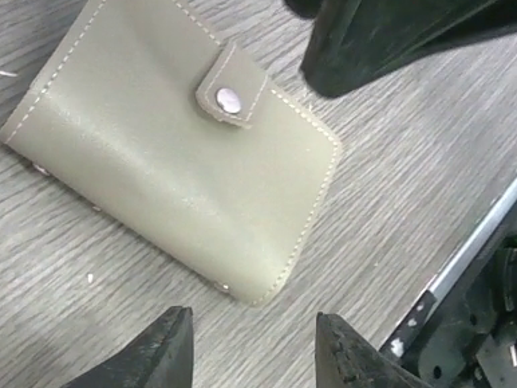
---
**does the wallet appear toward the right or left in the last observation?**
Left

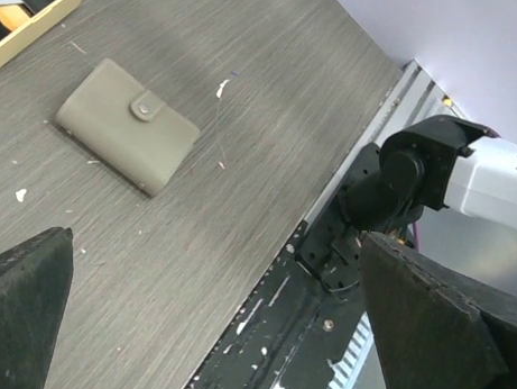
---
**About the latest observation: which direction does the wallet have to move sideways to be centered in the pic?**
Right

